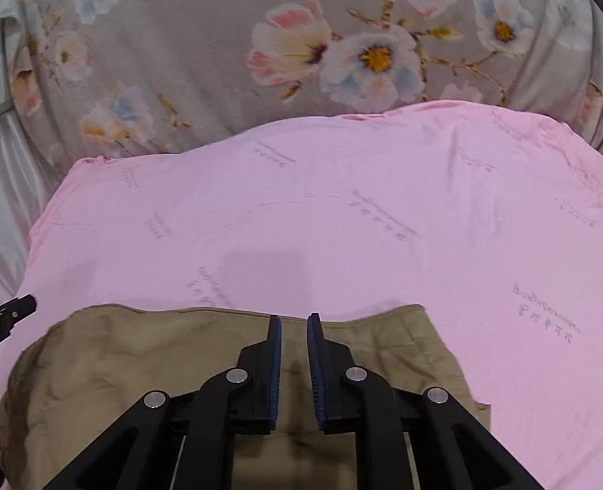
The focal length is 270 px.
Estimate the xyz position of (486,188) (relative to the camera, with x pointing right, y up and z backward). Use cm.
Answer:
(26.5, 8.4, -30.9)

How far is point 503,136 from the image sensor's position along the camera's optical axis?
0.404 metres

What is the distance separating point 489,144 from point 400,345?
1.474 ft

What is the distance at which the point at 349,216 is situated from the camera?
1.045 ft

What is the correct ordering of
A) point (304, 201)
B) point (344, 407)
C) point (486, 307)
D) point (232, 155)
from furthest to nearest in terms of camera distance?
point (232, 155) > point (304, 201) > point (486, 307) > point (344, 407)

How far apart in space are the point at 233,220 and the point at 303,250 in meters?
0.128

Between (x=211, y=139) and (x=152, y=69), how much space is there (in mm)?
234

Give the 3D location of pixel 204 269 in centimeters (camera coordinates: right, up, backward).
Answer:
(-11.5, -2.9, -30.3)

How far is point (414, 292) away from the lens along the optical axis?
226 mm

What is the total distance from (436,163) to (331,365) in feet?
1.266

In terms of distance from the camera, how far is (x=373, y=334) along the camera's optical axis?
0.177 meters

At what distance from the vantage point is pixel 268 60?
1.426 ft

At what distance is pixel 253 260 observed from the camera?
0.984ft

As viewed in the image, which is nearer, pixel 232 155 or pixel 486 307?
pixel 486 307

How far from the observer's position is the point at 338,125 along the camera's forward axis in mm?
484

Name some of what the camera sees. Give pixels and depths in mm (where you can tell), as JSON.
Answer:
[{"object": "grey floral blanket", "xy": [203, 55], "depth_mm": 412}, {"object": "pink sheet", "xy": [332, 227], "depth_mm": 312}, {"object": "jacket", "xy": [139, 356]}]

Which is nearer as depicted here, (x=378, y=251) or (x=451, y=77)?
(x=378, y=251)

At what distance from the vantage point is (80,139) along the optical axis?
54.0 cm
